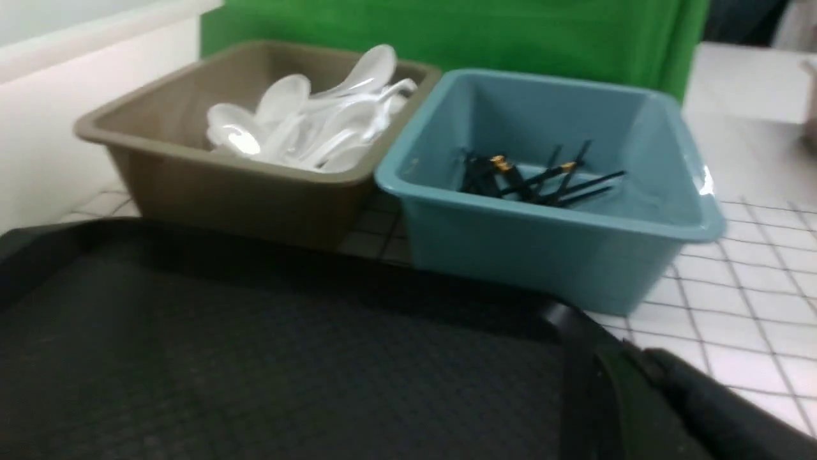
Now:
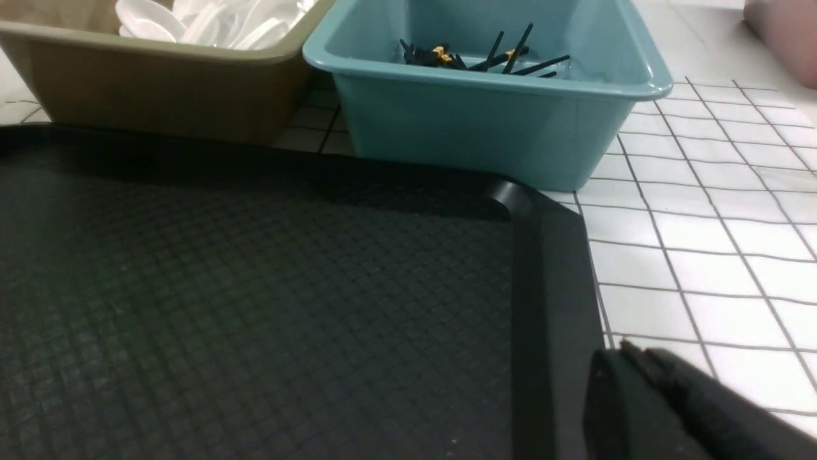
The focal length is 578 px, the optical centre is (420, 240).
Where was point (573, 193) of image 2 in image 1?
[624, 317]
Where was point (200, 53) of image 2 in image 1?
[282, 174]
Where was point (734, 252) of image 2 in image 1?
[787, 392]
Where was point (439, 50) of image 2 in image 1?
[498, 159]
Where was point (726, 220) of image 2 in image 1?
[780, 356]
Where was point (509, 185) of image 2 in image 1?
[561, 307]
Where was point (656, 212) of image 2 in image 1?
[708, 344]
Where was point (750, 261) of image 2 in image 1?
[803, 404]
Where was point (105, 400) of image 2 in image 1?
out of view
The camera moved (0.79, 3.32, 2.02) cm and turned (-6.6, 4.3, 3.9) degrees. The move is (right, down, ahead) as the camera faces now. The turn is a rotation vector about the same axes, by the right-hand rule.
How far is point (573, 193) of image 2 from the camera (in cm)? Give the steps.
In image 1: (624, 317)
Lens distortion: small
Without the rotation = (624, 317) rotated by (6.6, -4.3, -3.9) degrees = (577, 237)
Disparity in y = 237 - 193 = 44 px
Pixels from centre = 237 - 240 = -3 px
Depth = (focal length * move down - pixels from centre * move ahead) / disparity = (578 * 3.32 - (-3) * 2.02) / 44 = (1918.96 - (-6.06)) / 44 = 1925.02 / 44 = 43.8 cm
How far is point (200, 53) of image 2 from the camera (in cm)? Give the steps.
In image 1: (282, 174)
Lens distortion: small
Without the rotation = (282, 174) rotated by (6.6, -4.3, -3.9) degrees = (225, 115)
Disparity in y = 115 - 53 = 62 px
Pixels from centre = 115 - 240 = -125 px
Depth = (focal length * move down - pixels from centre * move ahead) / disparity = (578 * 3.32 - (-125) * 2.02) / 62 = (1918.96 - (-252.5)) / 62 = 2171.46 / 62 = 35.0 cm
